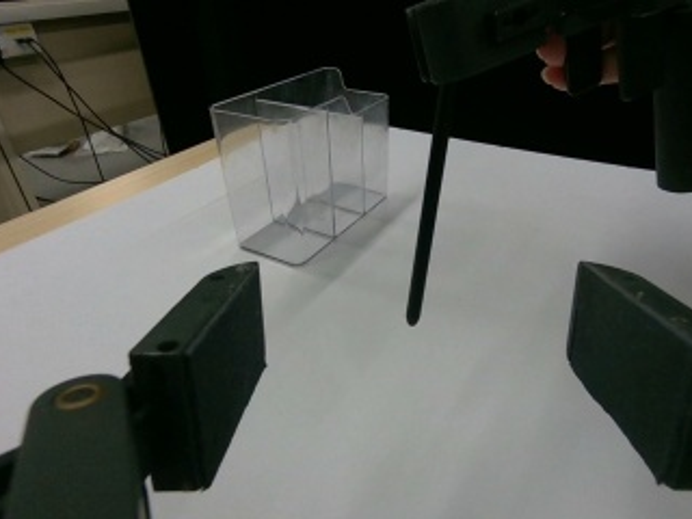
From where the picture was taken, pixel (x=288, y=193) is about 30.3 centimetres away.
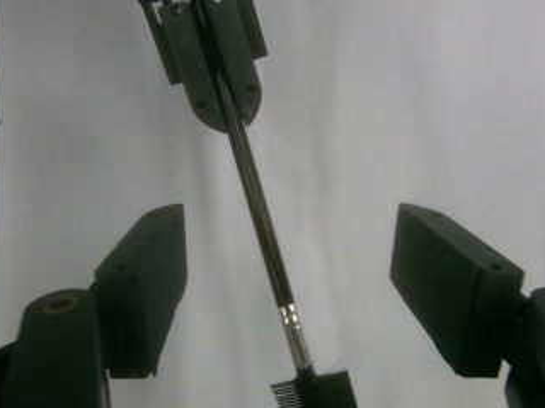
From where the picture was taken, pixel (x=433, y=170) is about 18.6 centimetres away.
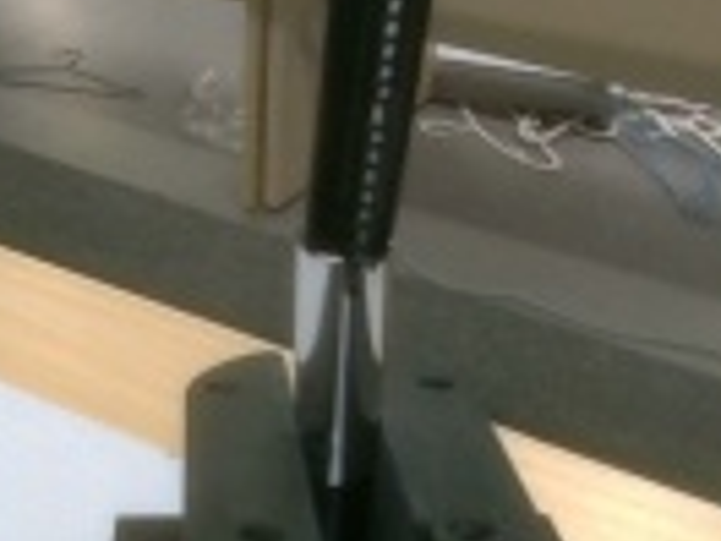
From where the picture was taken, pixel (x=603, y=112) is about 226.3 centimetres away.
